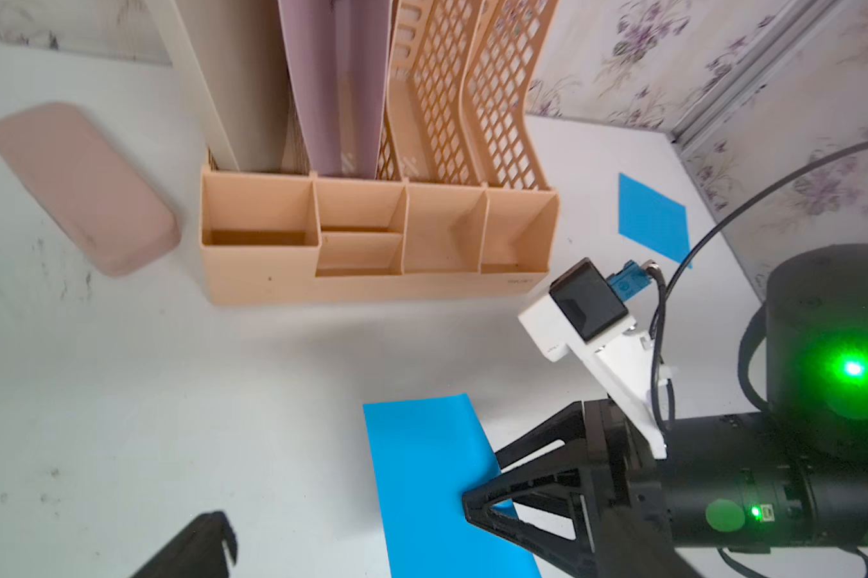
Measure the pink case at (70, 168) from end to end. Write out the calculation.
Real size: about 16.6 cm
Opposite edges: (20, 112), (152, 260)
Apparent size = sqrt((152 - 20)^2 + (260 - 112)^2) = 198 px
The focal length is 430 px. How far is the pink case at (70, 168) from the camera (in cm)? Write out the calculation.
Depth = focal length * real size / apparent size = 430 * 16.6 / 198 = 36.1 cm
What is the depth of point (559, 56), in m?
0.632
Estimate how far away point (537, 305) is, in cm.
23.0
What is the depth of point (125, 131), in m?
0.426
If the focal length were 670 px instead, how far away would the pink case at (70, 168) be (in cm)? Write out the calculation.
Depth = focal length * real size / apparent size = 670 * 16.6 / 198 = 56.2 cm
